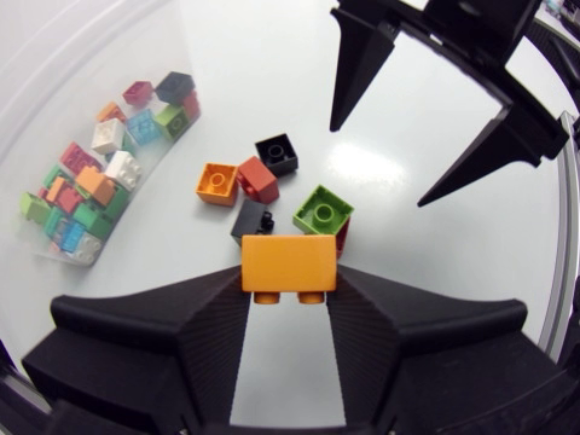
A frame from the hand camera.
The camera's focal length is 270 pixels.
Q: Assuming they are the same real size, which would fill less of this camera's frame, the red duplo brick seen at column 257, row 181 or the orange brick seen at column 288, row 261?
[a] the red duplo brick
[b] the orange brick
A: [a] the red duplo brick
Q: After a quarter turn clockwise of the image, which of the red duplo brick seen at column 257, row 181 or the orange brick seen at column 288, row 261 lies closer to the left edge?
[a] the red duplo brick
[b] the orange brick
A: [b] the orange brick
Q: In a top-to-bottom list of what's in the photo, would the orange brick seen at column 288, row 261 be placed after the red duplo brick seen at column 257, row 181?
[a] yes
[b] no
A: [a] yes
